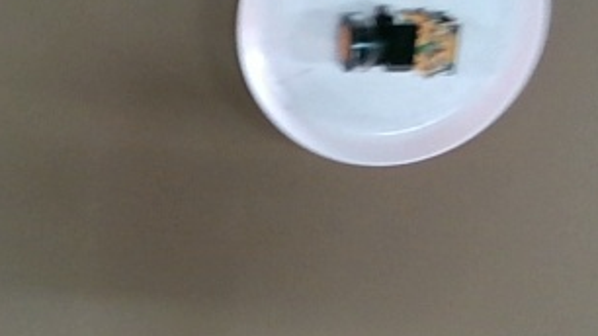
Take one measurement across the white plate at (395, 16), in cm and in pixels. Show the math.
Physical size ≈ 18.8 cm
Opposite edges: (237, 16), (548, 16)
Size in the image = 548 − 237 = 311 px
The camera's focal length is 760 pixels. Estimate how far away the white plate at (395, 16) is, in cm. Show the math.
Depth = focal length × physical size / size in the image = 760 × 18.8 / 311 = 45.9 cm
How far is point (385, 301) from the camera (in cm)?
56.2
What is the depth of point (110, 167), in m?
0.50
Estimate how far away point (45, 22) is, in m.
0.46
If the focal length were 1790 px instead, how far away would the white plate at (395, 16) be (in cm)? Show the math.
Depth = focal length × physical size / size in the image = 1790 × 18.8 / 311 = 108.2 cm
